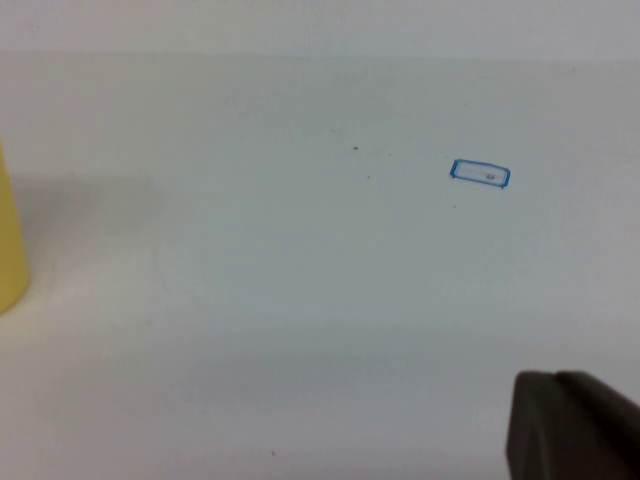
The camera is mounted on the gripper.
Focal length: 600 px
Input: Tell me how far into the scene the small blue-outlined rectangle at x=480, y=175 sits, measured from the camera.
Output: approx. 39.4 cm
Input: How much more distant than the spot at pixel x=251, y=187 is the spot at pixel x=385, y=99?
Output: approx. 8.2 cm
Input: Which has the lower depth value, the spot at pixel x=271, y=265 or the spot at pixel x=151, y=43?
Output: the spot at pixel x=271, y=265
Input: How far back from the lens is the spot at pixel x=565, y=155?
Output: approx. 41.3 cm
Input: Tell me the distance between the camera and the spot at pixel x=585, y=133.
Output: approx. 43.4 cm
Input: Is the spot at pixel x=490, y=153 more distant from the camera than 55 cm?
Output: no
